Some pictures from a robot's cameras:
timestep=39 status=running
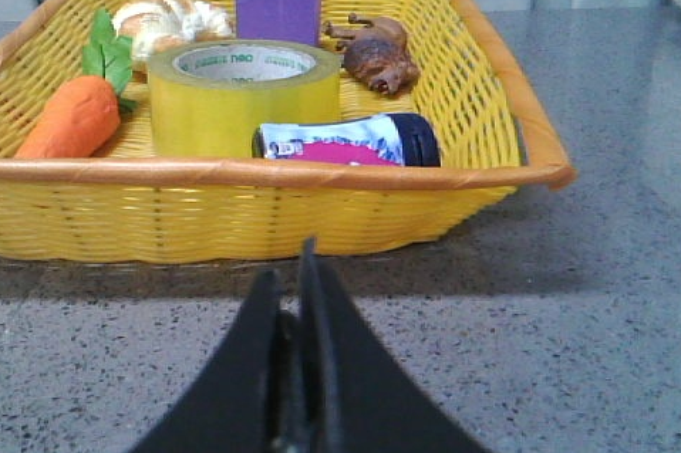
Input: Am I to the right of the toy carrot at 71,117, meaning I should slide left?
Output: yes
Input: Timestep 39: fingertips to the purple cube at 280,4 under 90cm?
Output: yes
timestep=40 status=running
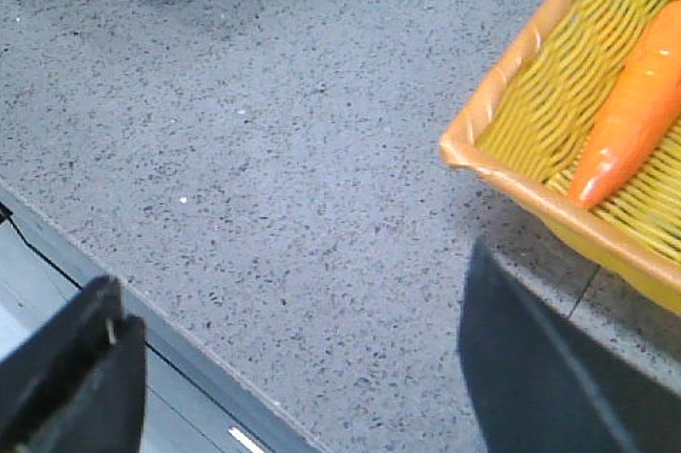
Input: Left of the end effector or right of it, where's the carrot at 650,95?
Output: right
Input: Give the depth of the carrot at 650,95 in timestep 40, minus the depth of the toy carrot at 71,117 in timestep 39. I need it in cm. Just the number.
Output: -5.5
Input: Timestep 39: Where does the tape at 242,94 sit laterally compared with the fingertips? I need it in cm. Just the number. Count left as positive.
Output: 2.5
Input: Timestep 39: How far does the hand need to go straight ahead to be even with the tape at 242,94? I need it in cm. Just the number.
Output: 23.9
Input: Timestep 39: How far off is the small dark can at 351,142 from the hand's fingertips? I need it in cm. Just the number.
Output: 19.2
